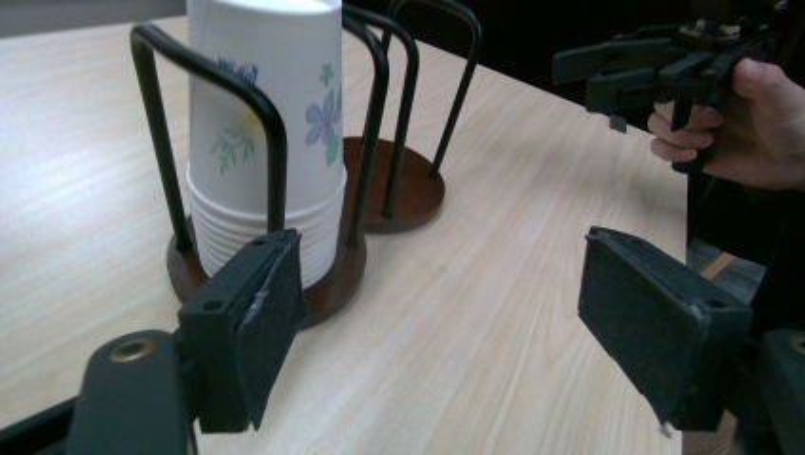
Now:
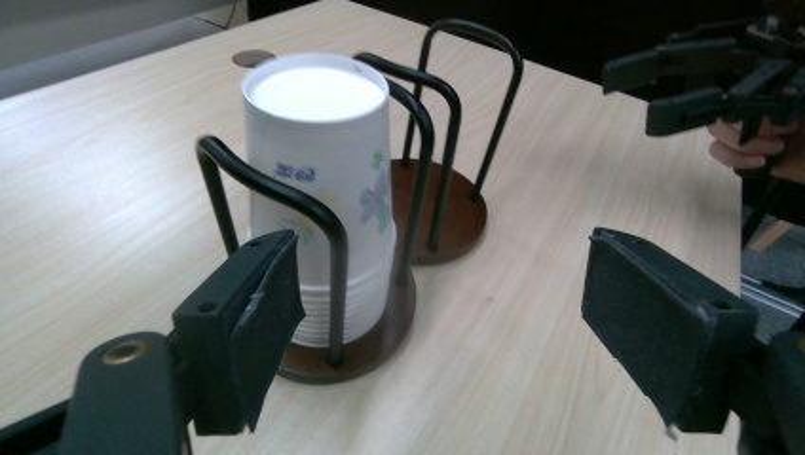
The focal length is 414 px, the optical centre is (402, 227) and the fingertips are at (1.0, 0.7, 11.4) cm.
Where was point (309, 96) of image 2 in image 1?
out of view
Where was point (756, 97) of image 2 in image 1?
[683, 79]
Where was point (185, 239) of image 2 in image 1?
[122, 192]
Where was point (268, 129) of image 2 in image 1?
[210, 18]
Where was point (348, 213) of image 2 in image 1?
[292, 127]
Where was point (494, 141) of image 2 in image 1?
[452, 120]
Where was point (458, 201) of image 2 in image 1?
[415, 177]
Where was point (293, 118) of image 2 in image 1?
[238, 3]
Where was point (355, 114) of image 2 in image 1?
[305, 11]
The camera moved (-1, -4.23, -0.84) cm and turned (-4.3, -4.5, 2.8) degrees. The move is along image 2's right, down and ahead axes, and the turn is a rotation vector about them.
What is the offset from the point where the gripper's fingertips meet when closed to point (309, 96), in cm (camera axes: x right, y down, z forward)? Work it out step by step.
Match in image 1: out of view, so can't triangulate
Depth ≈ 15.2 cm
Right of the camera = (x - centre x) * depth / focal length = (309 - 402) * 15.2 / 414 = -3.4 cm
Down from the camera = (y - centre y) * depth / focal length = (96 - 227) * 15.2 / 414 = -4.8 cm
From the fingertips = (right, down, depth) - fingertips = (-3.4, -4.8, 15.2) - (1.0, 0.7, 11.4) = (-4.4, -5.5, 3.8) cm
If I closed now, would that point be between the fingertips? no
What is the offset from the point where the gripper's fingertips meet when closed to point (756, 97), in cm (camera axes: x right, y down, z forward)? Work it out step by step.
Match in image 1: (683, 79)
Lens distortion: small
With the camera's turn undone = (683, 79) rotated by (4.3, 4.5, -2.8) degrees = (735, 17)
Parallax in y = 17 - 97 = -80 px
Pixels from centre = 17 - 227 = -210 px
Depth = (focal length * move down - pixels from centre * move ahead) / parallax = (414 * (-4.23) - (-210) * (-0.84)) / (-80) = (-1751.22 - 176.4) / (-80) = -1927.62 / (-80) = 24.1 cm
Right of the camera ≈ 20.8 cm
Down from the camera ≈ -7.7 cm
From the fingertips = (right, down, depth) - fingertips = (20.8, -7.7, 24.1) - (1.0, 0.7, 11.4) = (19.8, -8.4, 12.7) cm
If I closed now, would that point be between the fingertips? no
